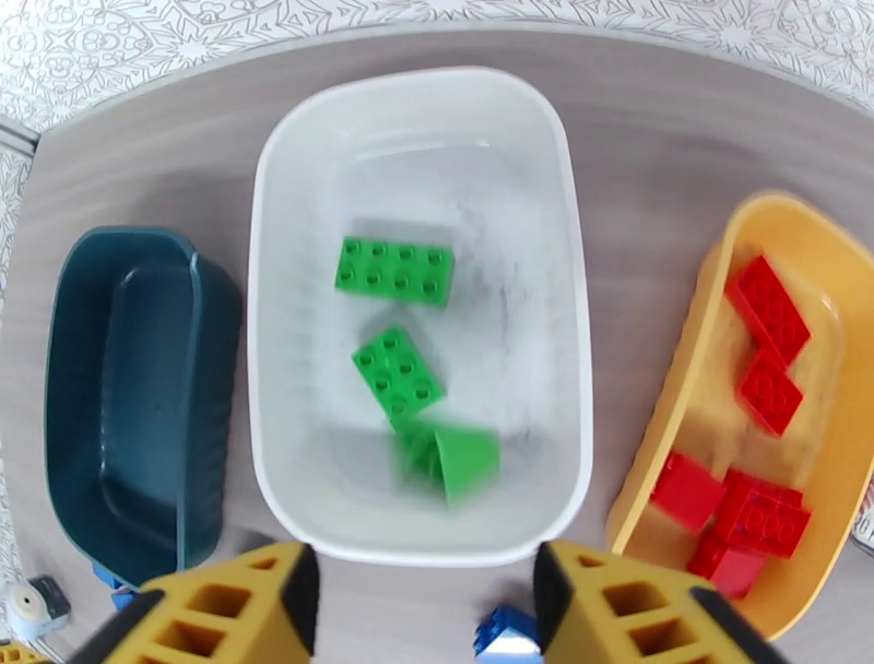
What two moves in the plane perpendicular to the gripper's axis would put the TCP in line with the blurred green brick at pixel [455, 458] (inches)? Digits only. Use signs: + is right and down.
0.3, 3.2
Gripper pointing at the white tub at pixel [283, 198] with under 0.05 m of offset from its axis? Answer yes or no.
No
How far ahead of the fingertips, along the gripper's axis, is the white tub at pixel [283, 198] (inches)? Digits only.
7.5
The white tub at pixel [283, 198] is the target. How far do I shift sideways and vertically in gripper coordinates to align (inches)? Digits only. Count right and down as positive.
-3.4, -1.7
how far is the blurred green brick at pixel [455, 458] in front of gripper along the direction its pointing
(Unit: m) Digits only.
0.126
